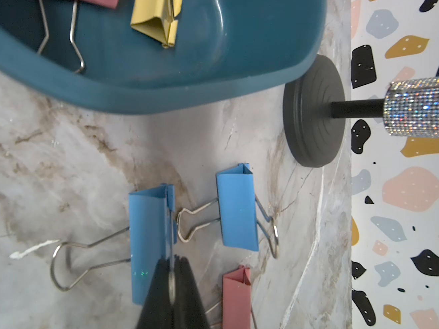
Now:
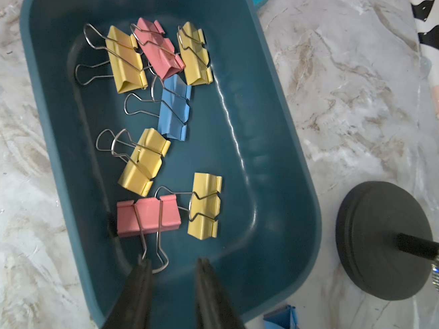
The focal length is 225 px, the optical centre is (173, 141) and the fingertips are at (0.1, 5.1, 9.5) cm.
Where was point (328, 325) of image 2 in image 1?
[269, 188]
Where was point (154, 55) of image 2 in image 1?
out of view
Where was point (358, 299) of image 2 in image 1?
[291, 167]
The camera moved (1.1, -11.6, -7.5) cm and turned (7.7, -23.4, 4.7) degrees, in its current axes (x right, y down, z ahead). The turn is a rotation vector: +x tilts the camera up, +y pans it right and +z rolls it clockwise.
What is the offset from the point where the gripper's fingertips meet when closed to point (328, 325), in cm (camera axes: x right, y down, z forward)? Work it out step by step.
Match in image 1: (269, 188)
Lens distortion: small
Without the rotation = (269, 188) rotated by (-7.7, 23.4, -4.7) degrees = (426, 228)
Disparity in x = 426 − 328 = 98 px
Pixels from centre = 426 − 173 = 253 px
Depth = (focal length × move right − pixels from centre × move ahead) ÷ disparity = (225 × 1.1 − 253 × (-7.5)) ÷ 98 = (247.5 − (-1897.5)) ÷ 98 = 2145 ÷ 98 = 21.9 cm
Right of the camera ≈ 15.1 cm
Down from the camera ≈ 16.7 cm
Offset = (right, down, depth) − fingertips = (15.1, 16.7, 21.9) − (0.1, 5.1, 9.5) = (15.0, 11.6, 12.4) cm
If I closed now, would that point be between the fingertips? no
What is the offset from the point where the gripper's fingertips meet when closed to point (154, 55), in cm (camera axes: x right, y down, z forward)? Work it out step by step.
Match in image 1: out of view, so can't triangulate
Depth ≈ 20.5 cm
Right of the camera ≈ -1.8 cm
Down from the camera ≈ -7.3 cm
Offset = (right, down, depth) − fingertips = (-1.8, -7.3, 20.5) − (0.1, 5.1, 9.5) = (-1.9, -12.4, 11.0) cm
If I closed now, would that point be between the fingertips? no
